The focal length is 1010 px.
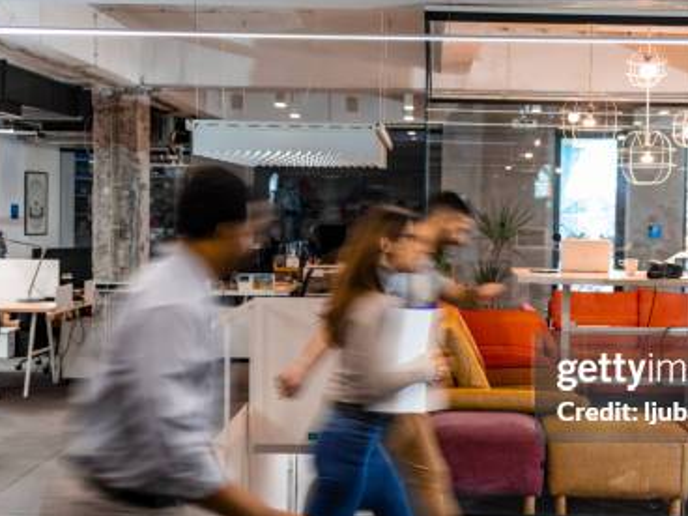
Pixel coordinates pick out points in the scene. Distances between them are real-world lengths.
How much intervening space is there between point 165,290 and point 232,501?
46 cm

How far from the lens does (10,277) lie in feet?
34.1

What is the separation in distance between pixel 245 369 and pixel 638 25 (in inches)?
116

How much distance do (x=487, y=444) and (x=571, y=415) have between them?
1.45 ft

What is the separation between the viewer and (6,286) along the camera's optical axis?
1041cm

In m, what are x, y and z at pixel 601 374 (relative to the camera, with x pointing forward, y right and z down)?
(5.05, 1.31, 0.60)

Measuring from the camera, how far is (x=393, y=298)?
319cm

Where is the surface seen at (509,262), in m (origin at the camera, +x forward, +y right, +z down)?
(7.45, 1.23, 0.03)

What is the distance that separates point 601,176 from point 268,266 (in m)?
4.01

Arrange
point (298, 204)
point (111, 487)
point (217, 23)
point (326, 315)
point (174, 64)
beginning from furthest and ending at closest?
point (298, 204), point (174, 64), point (217, 23), point (326, 315), point (111, 487)

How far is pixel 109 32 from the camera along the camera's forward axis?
4.95m

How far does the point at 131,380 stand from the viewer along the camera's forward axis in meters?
2.08

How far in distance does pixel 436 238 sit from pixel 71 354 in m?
7.11

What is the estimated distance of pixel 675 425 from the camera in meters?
4.85

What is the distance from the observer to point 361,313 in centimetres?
307

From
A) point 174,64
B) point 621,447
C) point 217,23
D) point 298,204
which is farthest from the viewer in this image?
point 298,204

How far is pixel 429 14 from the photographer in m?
5.16

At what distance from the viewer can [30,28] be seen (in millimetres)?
4991

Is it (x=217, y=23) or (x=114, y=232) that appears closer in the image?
(x=217, y=23)

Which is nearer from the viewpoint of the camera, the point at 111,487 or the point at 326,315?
the point at 111,487

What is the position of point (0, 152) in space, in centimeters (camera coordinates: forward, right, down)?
(1391, -455, -141)

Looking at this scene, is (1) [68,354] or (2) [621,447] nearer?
(2) [621,447]

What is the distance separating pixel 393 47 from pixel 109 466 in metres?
6.56
